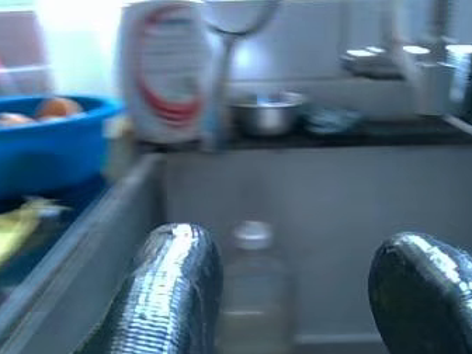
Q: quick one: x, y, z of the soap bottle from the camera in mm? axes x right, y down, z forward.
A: (-174, -198, 532)
